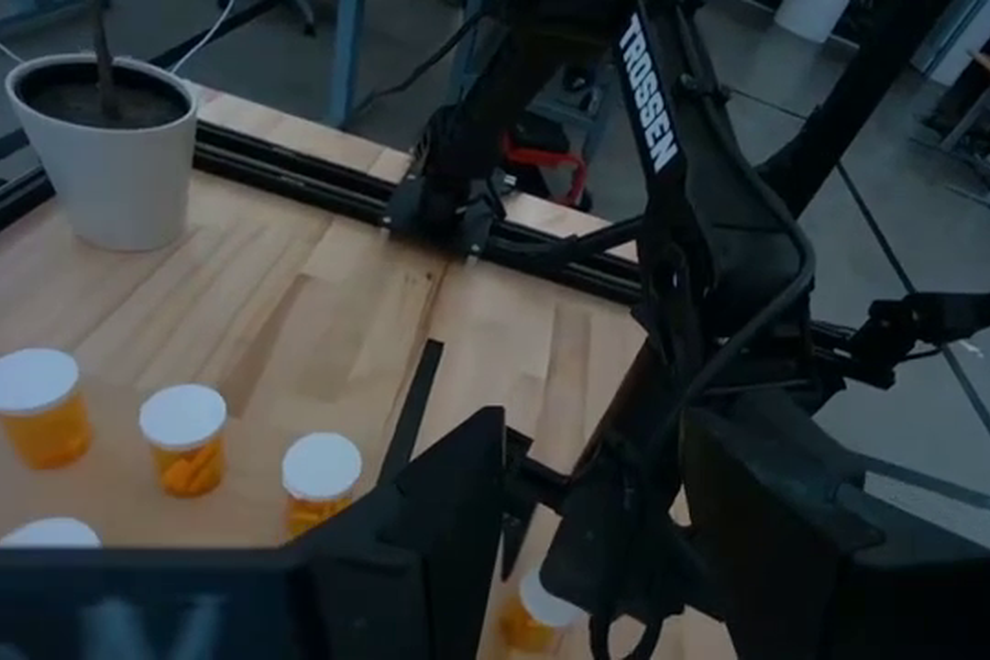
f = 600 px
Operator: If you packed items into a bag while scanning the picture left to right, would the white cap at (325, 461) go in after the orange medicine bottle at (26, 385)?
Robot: yes
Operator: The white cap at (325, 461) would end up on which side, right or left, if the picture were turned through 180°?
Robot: right
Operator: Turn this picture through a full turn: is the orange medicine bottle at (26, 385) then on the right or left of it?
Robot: left
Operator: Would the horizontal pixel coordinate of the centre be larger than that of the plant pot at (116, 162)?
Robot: yes
